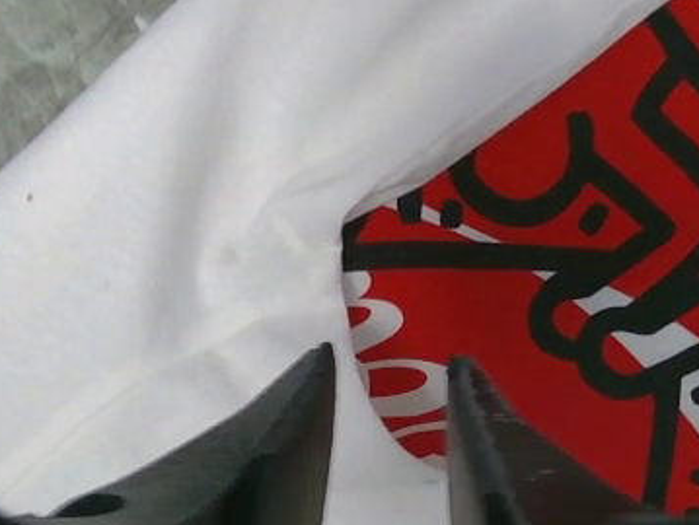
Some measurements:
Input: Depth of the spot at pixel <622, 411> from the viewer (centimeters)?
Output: The camera is separated from the spot at pixel <622, 411> by 21.4cm.
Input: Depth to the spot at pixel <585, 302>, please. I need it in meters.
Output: The spot at pixel <585, 302> lies at roughly 0.211m from the camera.
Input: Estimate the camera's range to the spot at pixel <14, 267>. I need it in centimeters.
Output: The spot at pixel <14, 267> is at a depth of 21.3cm.
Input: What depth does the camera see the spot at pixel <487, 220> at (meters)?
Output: The distance between the lens and the spot at pixel <487, 220> is 0.209m.
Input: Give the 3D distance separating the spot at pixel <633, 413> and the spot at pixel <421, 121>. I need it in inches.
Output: The direct distance between the spot at pixel <633, 413> and the spot at pixel <421, 121> works out to 4.1in.
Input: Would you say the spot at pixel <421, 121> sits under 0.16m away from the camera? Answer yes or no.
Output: No
